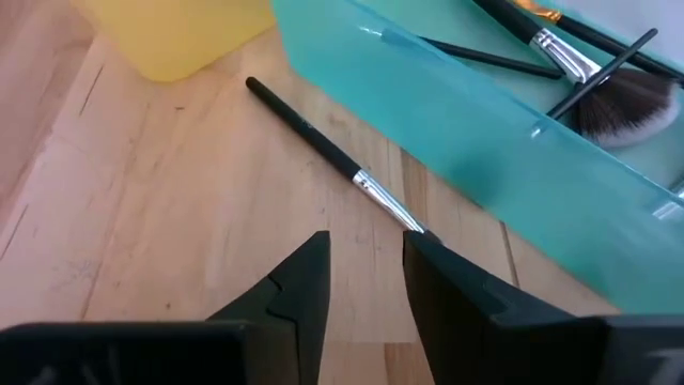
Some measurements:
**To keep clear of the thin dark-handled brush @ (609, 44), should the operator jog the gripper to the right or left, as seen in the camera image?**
left

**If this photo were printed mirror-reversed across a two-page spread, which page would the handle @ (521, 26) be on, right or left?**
left

